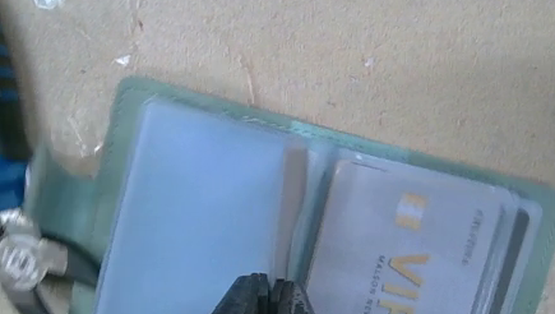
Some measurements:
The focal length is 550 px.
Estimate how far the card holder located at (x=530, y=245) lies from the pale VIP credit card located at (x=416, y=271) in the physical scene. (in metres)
Around 0.045 metres.
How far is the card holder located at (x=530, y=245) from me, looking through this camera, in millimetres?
I'd say 194 millimetres.
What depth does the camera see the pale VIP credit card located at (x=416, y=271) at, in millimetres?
The depth is 186 millimetres.
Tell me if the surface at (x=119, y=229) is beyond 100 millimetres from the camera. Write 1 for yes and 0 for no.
1
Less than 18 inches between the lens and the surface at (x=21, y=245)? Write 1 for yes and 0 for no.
1
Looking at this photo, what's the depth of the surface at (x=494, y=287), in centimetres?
Close to 19.1 centimetres.
